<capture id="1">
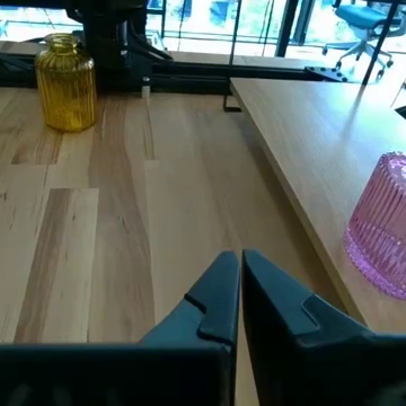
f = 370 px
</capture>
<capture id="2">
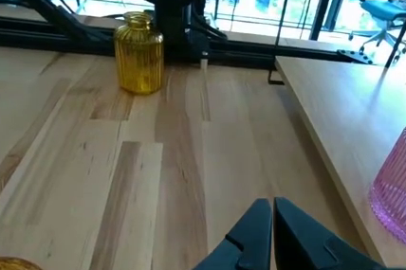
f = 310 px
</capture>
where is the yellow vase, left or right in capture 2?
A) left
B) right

A

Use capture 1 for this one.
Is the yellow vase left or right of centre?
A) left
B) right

A

